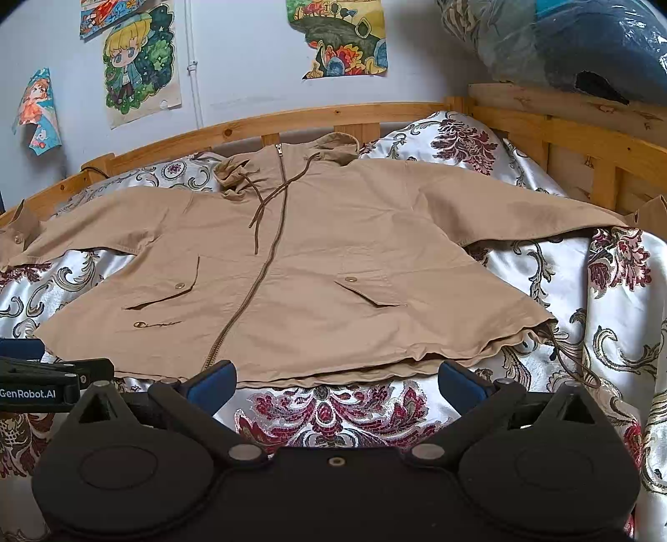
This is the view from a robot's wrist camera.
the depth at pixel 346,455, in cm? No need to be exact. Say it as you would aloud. five centimetres
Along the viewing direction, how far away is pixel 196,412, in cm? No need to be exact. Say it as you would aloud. seven centimetres
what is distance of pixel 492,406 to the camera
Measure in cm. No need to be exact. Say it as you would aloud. seven centimetres
